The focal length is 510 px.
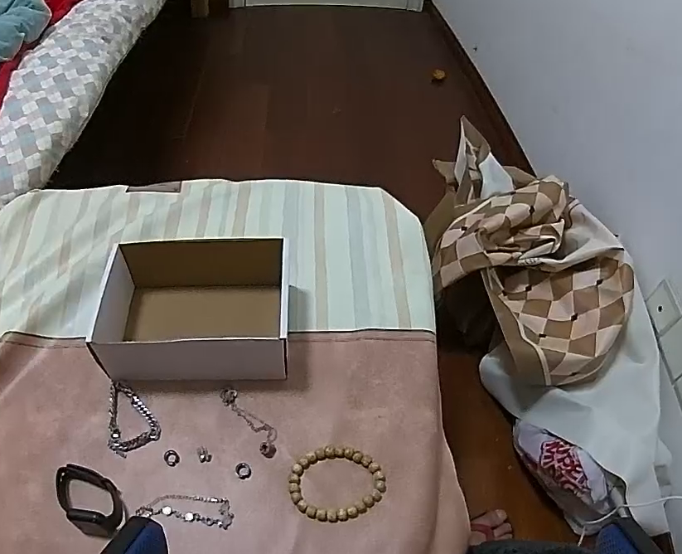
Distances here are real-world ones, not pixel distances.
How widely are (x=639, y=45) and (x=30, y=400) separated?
115.4 centimetres

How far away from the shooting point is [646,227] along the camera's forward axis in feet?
2.84

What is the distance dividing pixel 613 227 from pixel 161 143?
1256mm

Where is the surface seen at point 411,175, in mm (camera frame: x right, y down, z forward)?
(194, -292, 1428)

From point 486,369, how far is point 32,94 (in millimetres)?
1011

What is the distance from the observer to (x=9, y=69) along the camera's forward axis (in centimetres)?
79.9

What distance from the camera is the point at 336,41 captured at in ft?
6.54

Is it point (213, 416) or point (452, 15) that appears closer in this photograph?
point (213, 416)

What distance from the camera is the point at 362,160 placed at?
1.45 meters

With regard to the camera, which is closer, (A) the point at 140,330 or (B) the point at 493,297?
(A) the point at 140,330

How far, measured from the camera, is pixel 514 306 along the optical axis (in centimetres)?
86.2

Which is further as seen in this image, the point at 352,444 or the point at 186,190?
the point at 186,190

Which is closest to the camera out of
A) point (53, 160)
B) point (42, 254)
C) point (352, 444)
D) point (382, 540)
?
point (382, 540)

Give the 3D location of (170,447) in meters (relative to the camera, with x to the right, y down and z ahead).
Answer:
(-0.156, 0.147, 0.423)

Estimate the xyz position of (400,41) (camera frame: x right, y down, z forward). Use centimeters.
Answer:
(23.3, -102.7, 203.8)

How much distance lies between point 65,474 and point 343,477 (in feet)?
0.84

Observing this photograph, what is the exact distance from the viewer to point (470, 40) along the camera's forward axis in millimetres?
1809

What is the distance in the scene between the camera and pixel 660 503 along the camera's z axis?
0.65 m

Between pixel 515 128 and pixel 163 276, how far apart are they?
1.28m

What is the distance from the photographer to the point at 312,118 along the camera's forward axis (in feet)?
5.18

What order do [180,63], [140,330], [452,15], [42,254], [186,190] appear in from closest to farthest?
[140,330]
[42,254]
[186,190]
[180,63]
[452,15]

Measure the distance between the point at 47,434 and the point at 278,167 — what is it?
1092mm

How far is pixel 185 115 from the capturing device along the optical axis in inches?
61.50
